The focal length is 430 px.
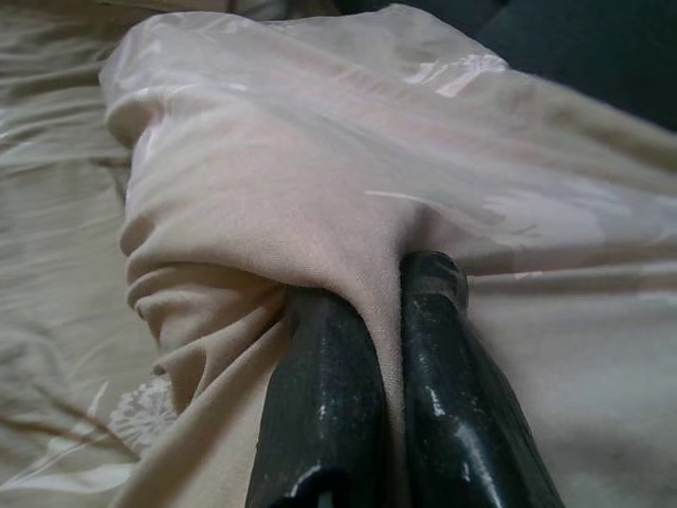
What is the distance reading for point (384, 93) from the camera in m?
0.322

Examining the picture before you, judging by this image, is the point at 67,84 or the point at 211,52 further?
the point at 67,84

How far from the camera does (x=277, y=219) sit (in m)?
0.094

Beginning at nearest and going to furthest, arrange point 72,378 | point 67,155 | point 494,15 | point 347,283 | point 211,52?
point 347,283
point 72,378
point 211,52
point 67,155
point 494,15

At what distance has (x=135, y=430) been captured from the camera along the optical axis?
0.956 feet

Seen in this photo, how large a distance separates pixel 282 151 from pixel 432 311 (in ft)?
0.280

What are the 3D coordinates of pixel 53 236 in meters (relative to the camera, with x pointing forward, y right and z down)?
(0.373, -0.258, -0.016)

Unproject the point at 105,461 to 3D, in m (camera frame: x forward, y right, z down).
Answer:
(0.285, -0.162, 0.141)

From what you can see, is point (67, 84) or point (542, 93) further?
point (67, 84)

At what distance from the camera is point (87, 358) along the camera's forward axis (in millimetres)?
317

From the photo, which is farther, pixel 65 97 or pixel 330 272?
pixel 65 97

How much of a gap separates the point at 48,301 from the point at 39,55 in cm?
31.8

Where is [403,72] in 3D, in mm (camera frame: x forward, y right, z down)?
(379, 54, -164)

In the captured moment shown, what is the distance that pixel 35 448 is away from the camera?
0.285 meters

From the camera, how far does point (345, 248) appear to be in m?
0.078

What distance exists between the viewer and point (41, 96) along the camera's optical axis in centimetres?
44.9

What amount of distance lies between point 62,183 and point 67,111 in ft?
0.325

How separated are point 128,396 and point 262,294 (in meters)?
0.255

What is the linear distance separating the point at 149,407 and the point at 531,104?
36.0 cm

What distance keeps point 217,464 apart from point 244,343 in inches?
1.09

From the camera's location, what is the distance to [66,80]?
18.36 inches

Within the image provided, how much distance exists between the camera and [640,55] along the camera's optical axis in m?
0.358

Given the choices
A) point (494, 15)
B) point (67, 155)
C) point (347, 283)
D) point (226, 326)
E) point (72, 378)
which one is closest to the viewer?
point (347, 283)
